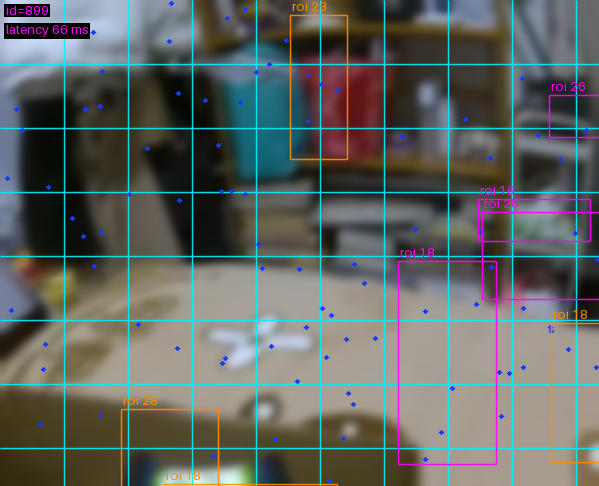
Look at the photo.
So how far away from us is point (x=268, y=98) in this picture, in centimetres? I'd say 102.4 cm.
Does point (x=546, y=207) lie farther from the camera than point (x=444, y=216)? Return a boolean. false
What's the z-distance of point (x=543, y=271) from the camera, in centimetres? Depth: 116.5 cm.
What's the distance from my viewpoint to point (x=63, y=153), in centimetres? Depth: 99.1 cm.
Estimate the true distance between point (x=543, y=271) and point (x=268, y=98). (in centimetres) 84.1 cm
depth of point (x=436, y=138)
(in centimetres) That's 111.0 cm.
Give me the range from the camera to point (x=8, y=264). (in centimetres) Its depth is about 115.2 cm.
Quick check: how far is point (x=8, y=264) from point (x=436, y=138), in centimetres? Just about 121.6 cm.
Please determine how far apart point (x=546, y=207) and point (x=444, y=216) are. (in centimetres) Just about 27.2 cm.
